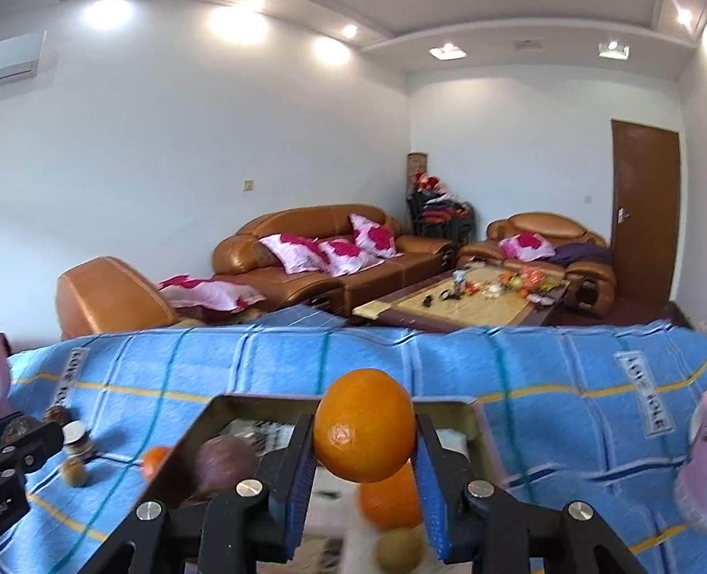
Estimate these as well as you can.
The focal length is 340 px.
**Question:** how far away is pixel (x=487, y=318) from the camera in this shot
Measure in feet. Reply in plain English.
**Answer:** Somewhere near 4.4 feet.

**Question:** how far away is pixel (x=388, y=175) from the camera in this shot
Measure in feet. Reply in plain English.
**Answer:** Somewhere near 13.1 feet.

**Question:** how far away is pixel (x=323, y=302) from the camera in this shot
Measure in feet. Reply in plain English.
**Answer:** Somewhere near 6.7 feet.

**Question:** how far away is pixel (x=254, y=122) from the camera in this shot
Measure in feet. Reply in plain English.
**Answer:** Somewhere near 8.3 feet.

**Question:** how far away is pixel (x=427, y=183) from the camera in this shot
Measure in feet. Reply in plain English.
**Answer:** Somewhere near 13.0 feet.

**Question:** how far away is pixel (x=154, y=263) from the camera in this shot
Measure in feet. Reply in plain English.
**Answer:** Somewhere near 6.8 feet.

**Question:** I want to know how far pixel (x=647, y=251) is from the camera. Measure in feet. Reply in plain English.
**Answer:** 9.2 feet.

